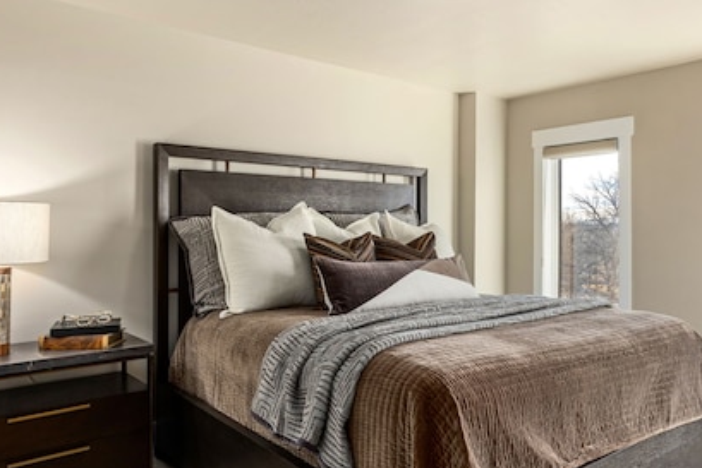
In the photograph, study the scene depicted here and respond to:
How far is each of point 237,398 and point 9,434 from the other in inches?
35.0

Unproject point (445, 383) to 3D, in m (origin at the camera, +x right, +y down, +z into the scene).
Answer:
(0.27, 0.42, 1.61)

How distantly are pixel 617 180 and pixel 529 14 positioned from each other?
172cm

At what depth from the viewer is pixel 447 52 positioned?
11.9 ft

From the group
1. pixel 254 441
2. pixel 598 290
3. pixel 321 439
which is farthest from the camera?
pixel 598 290

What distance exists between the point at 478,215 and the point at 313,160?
58.4 inches

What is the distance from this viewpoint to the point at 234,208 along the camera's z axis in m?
3.52

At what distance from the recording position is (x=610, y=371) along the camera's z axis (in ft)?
6.66

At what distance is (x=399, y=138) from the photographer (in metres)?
4.40

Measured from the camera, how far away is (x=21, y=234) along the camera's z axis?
260 cm

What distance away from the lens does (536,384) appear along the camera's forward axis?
179 centimetres

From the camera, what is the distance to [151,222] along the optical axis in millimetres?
3346

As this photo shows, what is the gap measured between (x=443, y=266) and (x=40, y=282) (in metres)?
2.00

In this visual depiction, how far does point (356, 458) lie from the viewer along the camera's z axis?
174 centimetres

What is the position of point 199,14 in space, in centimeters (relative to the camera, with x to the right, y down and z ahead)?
(-77, -114, 315)

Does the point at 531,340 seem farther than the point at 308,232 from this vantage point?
No

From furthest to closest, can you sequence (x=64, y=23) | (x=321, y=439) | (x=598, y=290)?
(x=598, y=290) → (x=64, y=23) → (x=321, y=439)

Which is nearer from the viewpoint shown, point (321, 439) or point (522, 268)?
point (321, 439)

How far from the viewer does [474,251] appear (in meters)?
4.58

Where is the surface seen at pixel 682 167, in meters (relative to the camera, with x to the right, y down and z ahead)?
(2.21, -0.45, 3.65)

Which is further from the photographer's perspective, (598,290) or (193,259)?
(598,290)

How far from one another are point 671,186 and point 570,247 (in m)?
0.97

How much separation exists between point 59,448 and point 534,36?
313 cm
